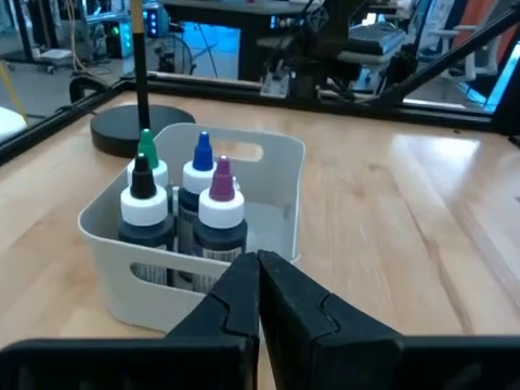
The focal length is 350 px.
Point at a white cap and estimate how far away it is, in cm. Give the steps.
Location: (145, 211)
Edges: (121, 207), (167, 205)
Size in the image = sqrt((167 - 121)^2 + (207 - 205)^2) = 46 px
Physical size ≈ 2.6 cm
Distance from the camera = focal length * physical size / size in the image = 350 * 2.6 / 46 = 19.8 cm
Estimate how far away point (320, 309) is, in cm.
6.7
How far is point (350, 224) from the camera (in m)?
0.368
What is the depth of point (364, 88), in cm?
79.1
